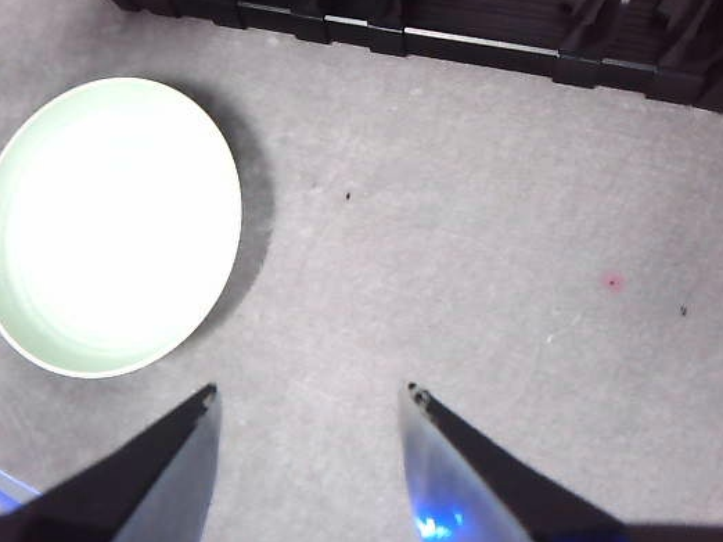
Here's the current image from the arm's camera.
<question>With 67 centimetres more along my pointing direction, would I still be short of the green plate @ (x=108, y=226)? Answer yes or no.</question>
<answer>no</answer>
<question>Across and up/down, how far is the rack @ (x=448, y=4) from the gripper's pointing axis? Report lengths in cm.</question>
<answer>Move the gripper 7.9 centimetres right and 9.0 centimetres up.</answer>
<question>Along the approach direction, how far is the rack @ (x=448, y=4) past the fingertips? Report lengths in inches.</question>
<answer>About 11.9 inches along the axis.</answer>
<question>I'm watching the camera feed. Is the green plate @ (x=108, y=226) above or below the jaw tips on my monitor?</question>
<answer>In the image, the green plate @ (x=108, y=226) is above the jaw tips.</answer>
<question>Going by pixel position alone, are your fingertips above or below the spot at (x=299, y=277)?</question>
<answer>The fingertips appear below the spot at (x=299, y=277) in the image.</answer>
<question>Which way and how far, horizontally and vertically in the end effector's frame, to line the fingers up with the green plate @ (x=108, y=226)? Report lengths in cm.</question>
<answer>Go 14.7 centimetres left and 5.2 centimetres down.</answer>
